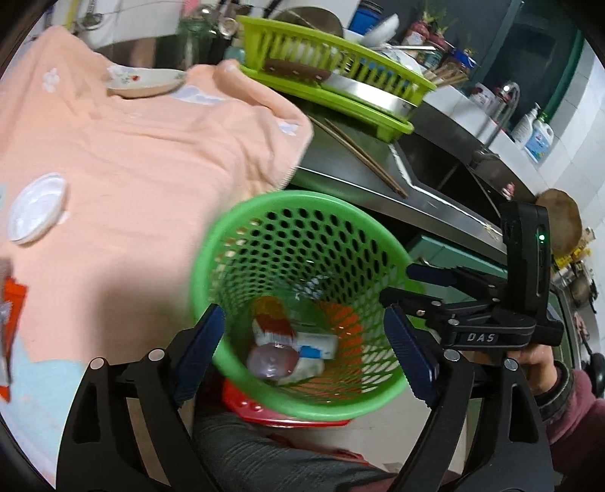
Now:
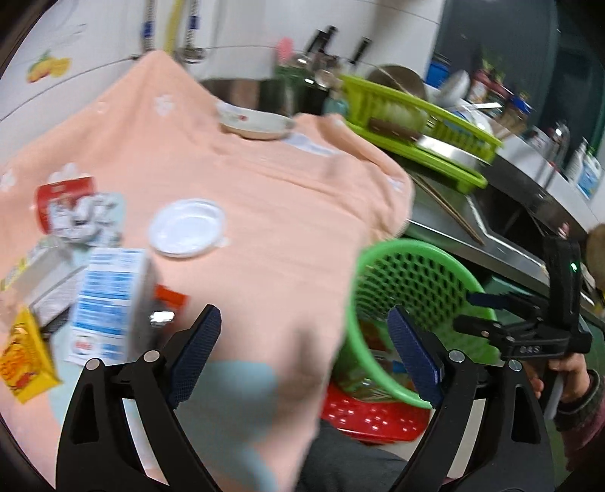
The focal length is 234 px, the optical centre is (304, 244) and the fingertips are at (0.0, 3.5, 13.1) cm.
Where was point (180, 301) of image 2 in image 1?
[23, 293]
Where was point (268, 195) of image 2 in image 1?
[119, 154]
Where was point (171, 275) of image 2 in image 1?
[19, 265]
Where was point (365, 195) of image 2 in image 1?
[238, 140]
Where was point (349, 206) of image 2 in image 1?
[209, 153]
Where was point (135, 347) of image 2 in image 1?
out of view
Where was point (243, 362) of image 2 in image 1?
[63, 360]
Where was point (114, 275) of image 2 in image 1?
out of view
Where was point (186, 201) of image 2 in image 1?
[42, 178]
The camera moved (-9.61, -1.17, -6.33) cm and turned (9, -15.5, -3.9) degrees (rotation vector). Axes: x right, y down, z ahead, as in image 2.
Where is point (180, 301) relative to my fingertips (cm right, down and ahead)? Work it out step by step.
In image 1: (23, 293)
Lens distortion: too large to triangulate
Depth by eye ≈ 18.8 cm
Right of the camera ≈ -11.3 cm
Down from the camera ≈ 5.2 cm
Offset = (right, down, depth) - fingertips = (-11.3, 5.2, 18.8) - (0.0, 3.5, 13.1) = (-11.3, 1.7, 5.7) cm
Between the fingers? no
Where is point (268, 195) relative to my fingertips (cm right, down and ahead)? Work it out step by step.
In image 1: (119, 154)
Lens distortion: too large to triangulate
Depth by eye ≈ 32.0 cm
Right of the camera ≈ -5.0 cm
Down from the camera ≈ -6.9 cm
Offset = (right, down, depth) - fingertips = (-5.0, -6.9, 32.0) - (0.0, 3.5, 13.1) = (-5.0, -10.4, 18.9) cm
Between the fingers? no
